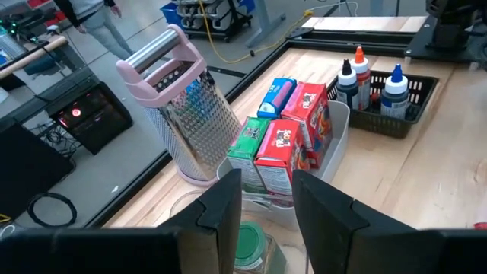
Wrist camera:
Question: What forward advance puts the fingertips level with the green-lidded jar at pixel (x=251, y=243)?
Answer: Approximately 96 mm.

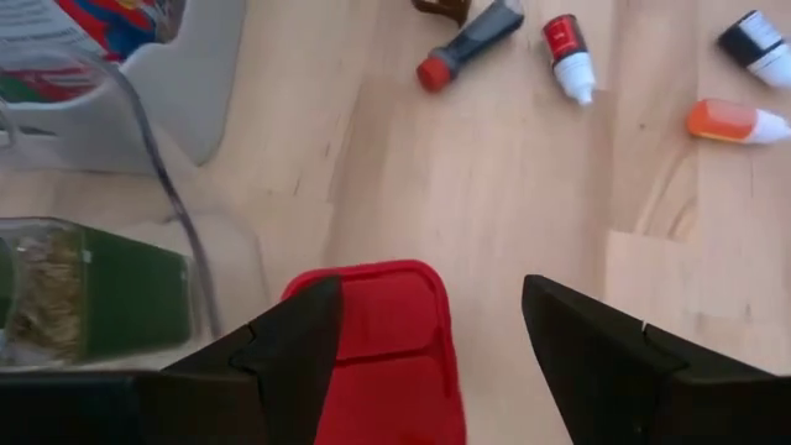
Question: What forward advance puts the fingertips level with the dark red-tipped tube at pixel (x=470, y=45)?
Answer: Approximately 130 mm.

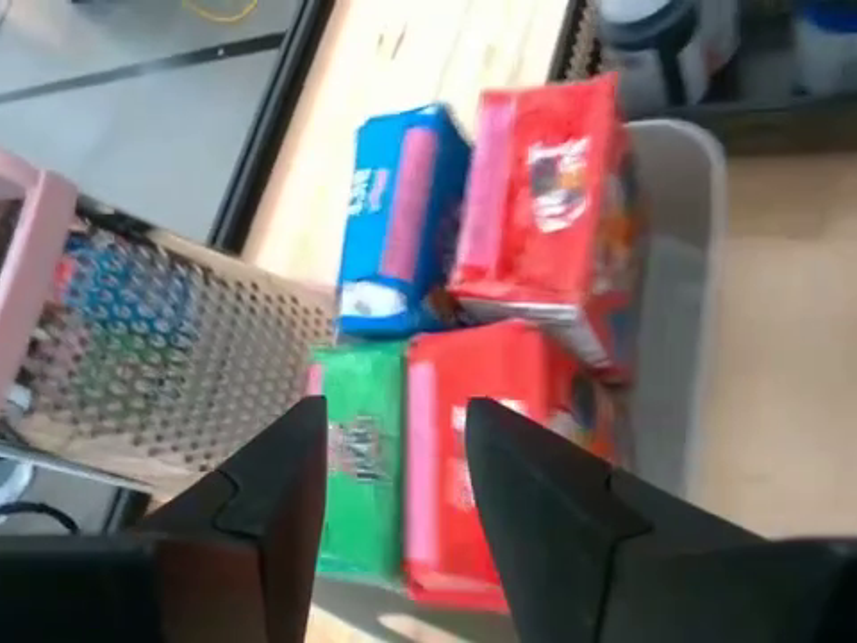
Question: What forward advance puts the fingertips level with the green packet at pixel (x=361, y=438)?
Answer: Approximately 54 mm.

